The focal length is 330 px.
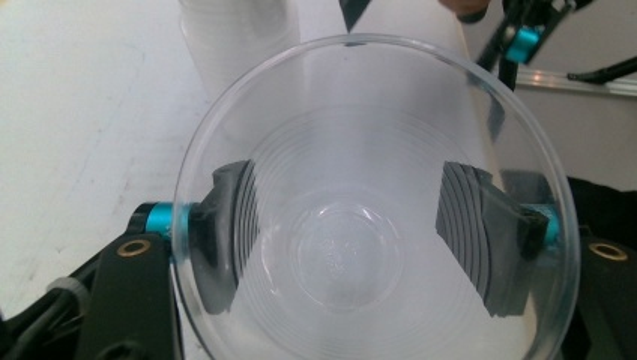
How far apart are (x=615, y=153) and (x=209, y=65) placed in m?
1.322

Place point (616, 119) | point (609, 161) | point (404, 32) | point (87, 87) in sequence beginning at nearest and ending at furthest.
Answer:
point (87, 87) → point (404, 32) → point (609, 161) → point (616, 119)

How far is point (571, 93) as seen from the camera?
1199 millimetres

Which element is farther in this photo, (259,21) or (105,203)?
(105,203)

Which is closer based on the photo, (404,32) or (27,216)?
(27,216)

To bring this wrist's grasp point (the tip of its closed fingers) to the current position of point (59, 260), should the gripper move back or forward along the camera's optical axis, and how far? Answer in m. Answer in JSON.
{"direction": "forward", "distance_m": 0.092}

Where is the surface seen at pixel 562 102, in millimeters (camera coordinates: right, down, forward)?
(882, -281, 1170)

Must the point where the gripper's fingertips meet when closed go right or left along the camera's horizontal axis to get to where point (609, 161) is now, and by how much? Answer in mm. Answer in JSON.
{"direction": "right", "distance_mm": 905}

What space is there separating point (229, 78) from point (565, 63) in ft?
5.069

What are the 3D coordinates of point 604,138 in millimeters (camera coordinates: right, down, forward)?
(947, -137, 1072)

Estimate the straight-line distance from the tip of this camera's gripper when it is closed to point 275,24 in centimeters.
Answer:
12.0

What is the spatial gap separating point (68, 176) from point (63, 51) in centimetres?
16.3

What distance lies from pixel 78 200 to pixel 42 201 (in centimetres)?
2.5

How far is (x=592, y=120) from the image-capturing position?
1.117m

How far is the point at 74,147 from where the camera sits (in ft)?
0.835

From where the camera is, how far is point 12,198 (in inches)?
9.06

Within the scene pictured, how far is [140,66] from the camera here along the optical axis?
1.009 ft

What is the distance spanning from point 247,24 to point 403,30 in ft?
0.696

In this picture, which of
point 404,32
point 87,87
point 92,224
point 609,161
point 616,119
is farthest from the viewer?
point 616,119

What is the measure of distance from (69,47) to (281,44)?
10.67 inches

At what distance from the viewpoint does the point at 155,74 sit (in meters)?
0.301

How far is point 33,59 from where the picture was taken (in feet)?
1.033

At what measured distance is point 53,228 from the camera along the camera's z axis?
0.713 feet

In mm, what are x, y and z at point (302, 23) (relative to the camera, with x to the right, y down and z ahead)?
(-17, -164, 340)

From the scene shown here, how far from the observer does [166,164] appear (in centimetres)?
24.4

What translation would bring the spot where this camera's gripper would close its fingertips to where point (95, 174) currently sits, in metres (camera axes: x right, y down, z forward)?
(-0.175, -0.011, 0.127)
